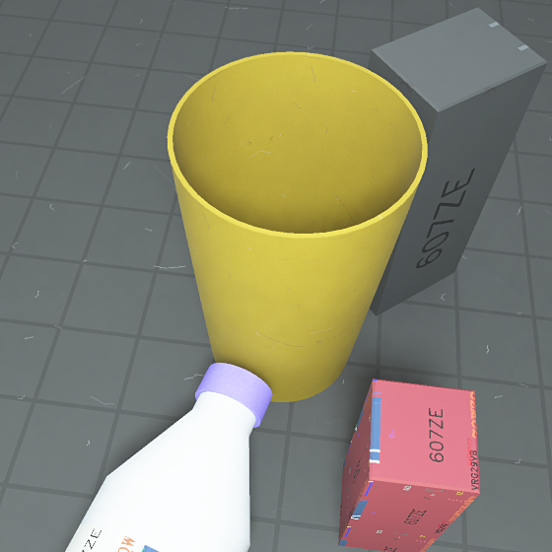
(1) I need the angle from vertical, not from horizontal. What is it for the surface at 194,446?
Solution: 66 degrees
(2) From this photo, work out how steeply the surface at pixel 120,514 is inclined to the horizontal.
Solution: 24 degrees
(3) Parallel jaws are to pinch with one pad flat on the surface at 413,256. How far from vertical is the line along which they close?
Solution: 90 degrees
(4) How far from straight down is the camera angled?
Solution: 34 degrees
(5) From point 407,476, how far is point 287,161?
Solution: 14.1 centimeters
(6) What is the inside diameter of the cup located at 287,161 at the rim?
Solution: 8.3 centimeters
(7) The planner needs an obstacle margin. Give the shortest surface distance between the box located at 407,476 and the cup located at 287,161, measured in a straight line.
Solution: 3.0 centimeters
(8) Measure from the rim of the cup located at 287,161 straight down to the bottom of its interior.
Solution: 13.0 centimeters
